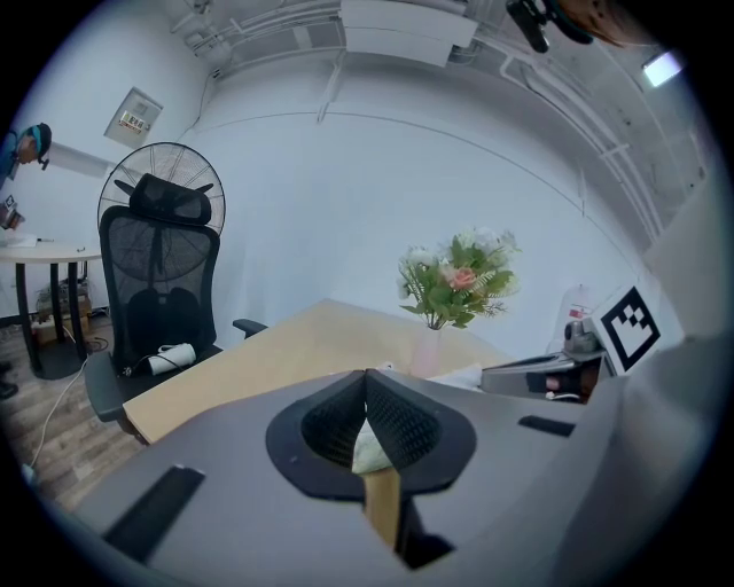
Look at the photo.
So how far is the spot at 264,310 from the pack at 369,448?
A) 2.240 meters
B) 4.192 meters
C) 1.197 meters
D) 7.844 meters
C

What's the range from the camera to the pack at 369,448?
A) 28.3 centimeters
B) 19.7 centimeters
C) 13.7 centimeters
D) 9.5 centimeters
C

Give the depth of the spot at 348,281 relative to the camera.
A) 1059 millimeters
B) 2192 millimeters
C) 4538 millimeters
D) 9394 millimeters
A

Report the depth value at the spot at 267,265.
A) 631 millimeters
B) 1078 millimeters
B

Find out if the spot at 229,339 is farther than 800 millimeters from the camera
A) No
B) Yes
B

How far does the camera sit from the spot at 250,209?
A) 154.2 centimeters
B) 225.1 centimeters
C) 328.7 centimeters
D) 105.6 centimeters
D

